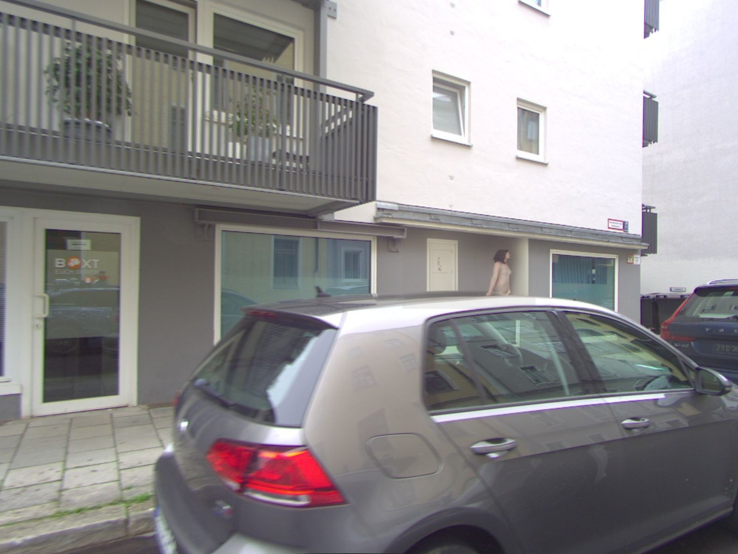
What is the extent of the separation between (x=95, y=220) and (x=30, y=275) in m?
0.81

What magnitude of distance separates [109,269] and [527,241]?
6933mm

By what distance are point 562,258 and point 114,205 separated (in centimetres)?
815

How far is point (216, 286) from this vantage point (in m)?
5.62

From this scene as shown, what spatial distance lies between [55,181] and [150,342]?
1869 millimetres

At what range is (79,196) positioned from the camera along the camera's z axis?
15.5 ft

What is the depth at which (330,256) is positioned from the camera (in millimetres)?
6660

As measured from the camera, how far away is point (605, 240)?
9.70 m

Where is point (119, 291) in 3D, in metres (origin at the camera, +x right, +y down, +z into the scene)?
(-2.79, 0.16, 4.98)

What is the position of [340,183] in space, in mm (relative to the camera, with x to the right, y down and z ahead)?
(-298, -936, 4764)

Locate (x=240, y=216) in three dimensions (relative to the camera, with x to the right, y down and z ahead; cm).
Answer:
(-160, -72, 559)

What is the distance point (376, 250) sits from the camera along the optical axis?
6.75m

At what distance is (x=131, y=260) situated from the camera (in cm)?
499

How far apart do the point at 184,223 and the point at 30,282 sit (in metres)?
1.64

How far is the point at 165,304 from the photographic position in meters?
5.19

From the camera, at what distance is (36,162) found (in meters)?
3.30

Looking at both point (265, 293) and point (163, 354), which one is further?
point (265, 293)

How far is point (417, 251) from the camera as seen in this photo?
718 cm

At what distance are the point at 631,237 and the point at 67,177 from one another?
10.9 m

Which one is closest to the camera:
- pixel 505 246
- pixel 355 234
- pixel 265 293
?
pixel 265 293

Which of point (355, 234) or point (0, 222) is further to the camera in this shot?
point (355, 234)

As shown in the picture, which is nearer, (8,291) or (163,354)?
(8,291)

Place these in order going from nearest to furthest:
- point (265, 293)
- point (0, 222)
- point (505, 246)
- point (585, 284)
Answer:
point (0, 222) → point (265, 293) → point (505, 246) → point (585, 284)
